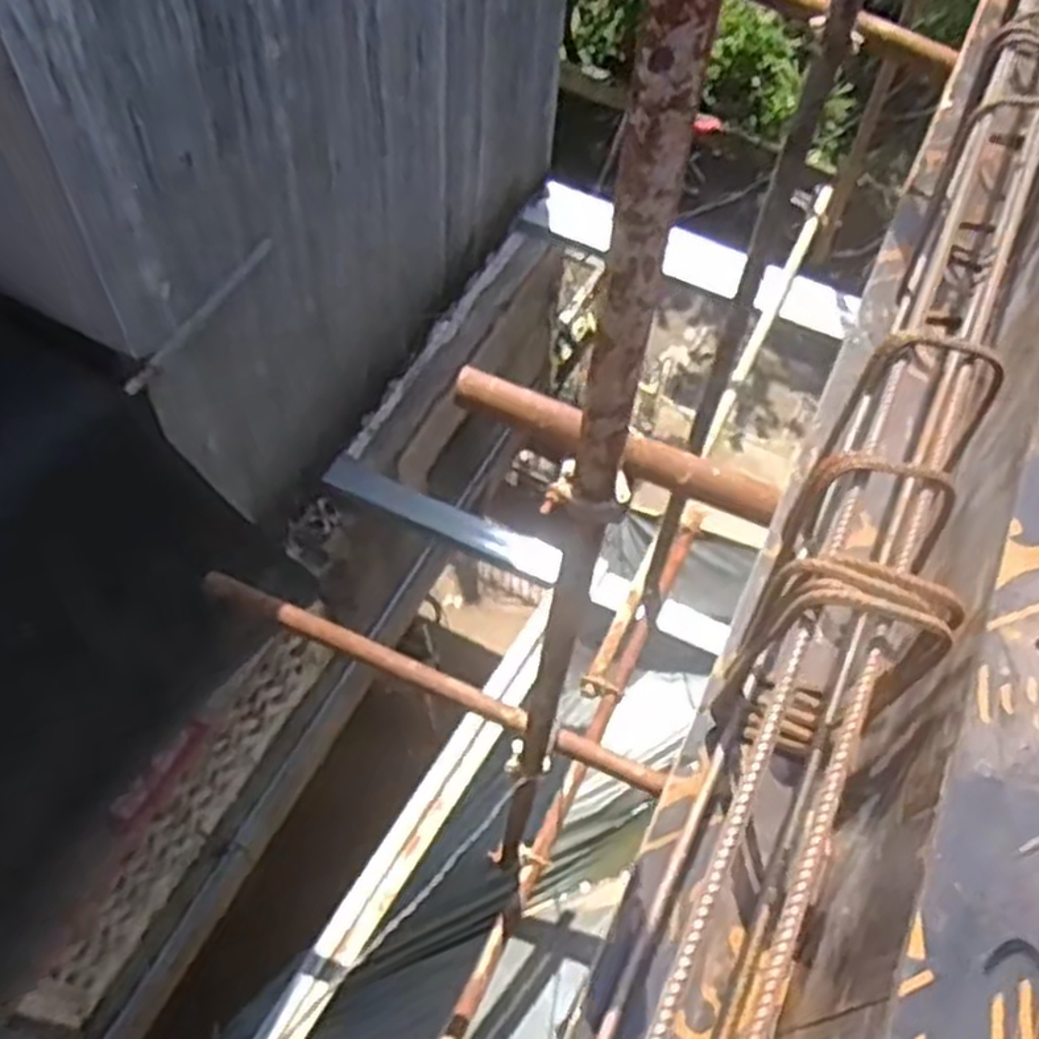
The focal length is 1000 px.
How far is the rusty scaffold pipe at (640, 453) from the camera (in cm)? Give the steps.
Endpoints: (453, 385), (773, 512)
True size ≈ 39.4 cm
Size in pixels = √((773 − 453)² + (512 − 385)²) = 344 px
Depth = focal length × true size ÷ size in pixels = 1000 × 39.4 ÷ 344 = 114.5 cm
